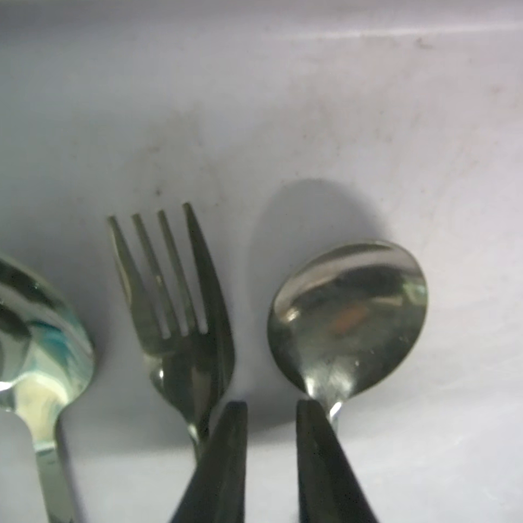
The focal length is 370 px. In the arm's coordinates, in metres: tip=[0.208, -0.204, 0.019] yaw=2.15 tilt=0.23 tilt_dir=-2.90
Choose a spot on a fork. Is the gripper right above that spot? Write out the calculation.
Fork: pixel (187, 360)
Going straight down, the gripper lands at: (269, 402)
Gap right in the image ≈ -0.021 m
Gap up in the image ≈ 0.016 m
Image right, in the arm's axes = (cos(yaw), sin(yaw)) = (cos(2.15), sin(2.15)) = (-0.547, 0.837)
Image up, in the arm's axes = (-sin(yaw), cos(yaw)) = (-0.837, -0.547)
Move = gap right × image right + gap up × image up = -0.021 × (-0.547, 0.837) + 0.016 × (-0.837, -0.547) = (-0.002, -0.026) m
New position = tip + move = (0.208, -0.204) + (-0.002, -0.026) = (0.206, -0.230) m
Length of the move = √((-0.002)² + (-0.026)²) = 0.026 m
Lined up (within 0.02 m)? 0.026 ≥ 0.02, so no
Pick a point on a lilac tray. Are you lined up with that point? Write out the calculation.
Lilac tray: pixel (484, 109)
Going straight down, the gripper lands at: (269, 402)
Gap right in the image ≈ 0.048 m
Gap up in the image ≈ 0.072 m
Image right, in the arm's axes = (cos(yaw), sin(yaw)) = (cos(2.15), sin(2.15)) = (-0.547, 0.837)
Image up, in the arm's axes = (-sin(yaw), cos(yaw)) = (-0.837, -0.547)
Move = gap right × image right + gap up × image up = 0.048 × (-0.547, 0.837) + 0.072 × (-0.837, -0.547) = (-0.087, 0.001) m
New position = tip + move = (0.208, -0.204) + (-0.087, 0.001) = (0.121, -0.203) m
Length of the move = √((-0.087)² + 0.001²) = 0.087 m
Lined up (within 0.02 m)? 0.087 ≥ 0.02, so no
